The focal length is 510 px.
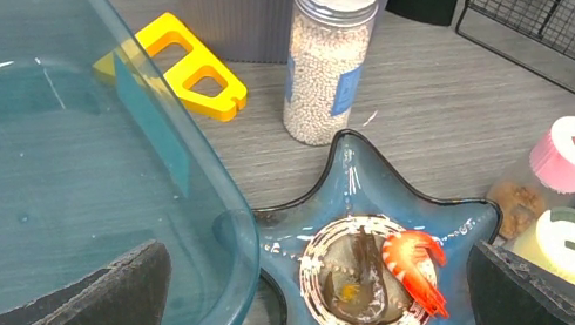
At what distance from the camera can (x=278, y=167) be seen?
44.0 cm

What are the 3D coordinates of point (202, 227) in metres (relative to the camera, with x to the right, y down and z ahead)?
(-0.062, 0.048, 0.381)

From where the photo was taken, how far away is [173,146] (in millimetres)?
370

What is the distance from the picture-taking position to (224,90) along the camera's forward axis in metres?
0.463

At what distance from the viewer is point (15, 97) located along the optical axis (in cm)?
45.8

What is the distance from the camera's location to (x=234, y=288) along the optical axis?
29.0 cm

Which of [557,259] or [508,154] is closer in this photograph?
[557,259]

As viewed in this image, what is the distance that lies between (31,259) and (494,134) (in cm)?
41.1

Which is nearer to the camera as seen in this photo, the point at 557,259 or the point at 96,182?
the point at 557,259

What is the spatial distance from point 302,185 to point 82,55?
224mm

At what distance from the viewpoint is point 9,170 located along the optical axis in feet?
1.375

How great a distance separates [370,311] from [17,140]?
0.315m

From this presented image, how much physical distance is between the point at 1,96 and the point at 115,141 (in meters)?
0.108

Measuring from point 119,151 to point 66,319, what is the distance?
36.0 cm

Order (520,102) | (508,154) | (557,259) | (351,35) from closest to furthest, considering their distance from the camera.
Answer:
(557,259)
(351,35)
(508,154)
(520,102)

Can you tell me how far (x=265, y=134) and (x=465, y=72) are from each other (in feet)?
0.751

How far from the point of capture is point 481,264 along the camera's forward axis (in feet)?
0.427

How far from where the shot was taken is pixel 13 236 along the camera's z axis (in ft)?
1.273

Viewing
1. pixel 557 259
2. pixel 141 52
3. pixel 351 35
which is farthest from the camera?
pixel 141 52

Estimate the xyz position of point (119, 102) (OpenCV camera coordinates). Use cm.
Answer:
(-14.1, -5.0, 44.7)

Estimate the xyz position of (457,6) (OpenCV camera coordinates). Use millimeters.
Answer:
(199, -182, 584)

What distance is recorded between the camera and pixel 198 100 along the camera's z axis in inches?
17.94

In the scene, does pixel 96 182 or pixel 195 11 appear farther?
pixel 195 11
